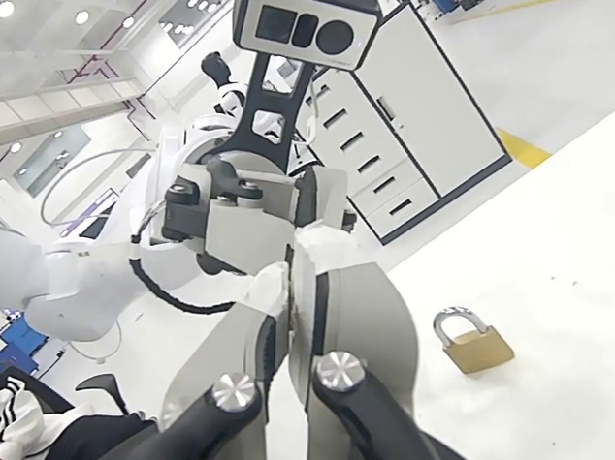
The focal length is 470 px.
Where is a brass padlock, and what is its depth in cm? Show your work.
Pixel: (479, 349)
Endpoints: (449, 357), (486, 326)
Size in pixels = √((486 − 449)² + (357 − 326)²) = 48 px
True size ≈ 3.9 cm
Distance = focal length × true size / size in pixels = 470 × 3.9 / 48 = 38.2 cm
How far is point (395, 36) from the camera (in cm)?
177.5
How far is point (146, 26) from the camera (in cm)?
569.4
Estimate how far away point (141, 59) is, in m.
5.720
